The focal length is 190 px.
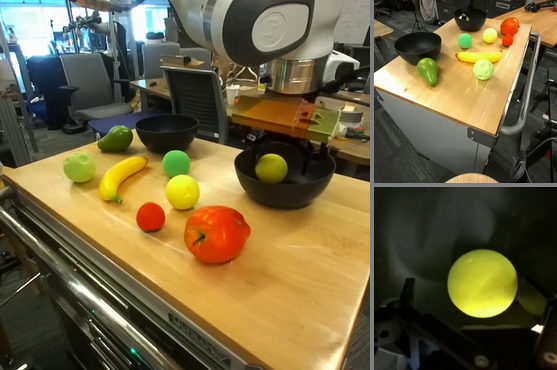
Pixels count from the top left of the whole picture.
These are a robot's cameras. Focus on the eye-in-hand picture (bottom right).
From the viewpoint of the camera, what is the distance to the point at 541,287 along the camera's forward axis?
0.144 meters

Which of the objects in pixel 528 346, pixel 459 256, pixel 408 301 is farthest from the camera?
pixel 459 256

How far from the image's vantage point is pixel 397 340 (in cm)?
10.5

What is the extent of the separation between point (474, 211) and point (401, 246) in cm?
7.1

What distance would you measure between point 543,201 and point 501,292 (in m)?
0.078

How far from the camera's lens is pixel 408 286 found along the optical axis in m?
0.133

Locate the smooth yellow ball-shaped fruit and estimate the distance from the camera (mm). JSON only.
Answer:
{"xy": [482, 283], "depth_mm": 145}

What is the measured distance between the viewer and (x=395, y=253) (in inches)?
6.36

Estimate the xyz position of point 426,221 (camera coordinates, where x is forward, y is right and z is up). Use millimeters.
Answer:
(157, -34, 49)

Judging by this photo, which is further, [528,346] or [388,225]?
[388,225]

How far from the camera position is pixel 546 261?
0.175m

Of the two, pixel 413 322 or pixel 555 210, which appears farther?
pixel 555 210

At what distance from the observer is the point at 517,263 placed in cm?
18.5

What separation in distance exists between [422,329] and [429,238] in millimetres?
104

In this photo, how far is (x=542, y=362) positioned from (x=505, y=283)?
81 millimetres

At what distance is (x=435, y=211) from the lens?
0.505 feet

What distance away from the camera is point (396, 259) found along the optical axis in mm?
164

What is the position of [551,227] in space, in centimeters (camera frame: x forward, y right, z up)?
(16.3, 6.8, 4.2)
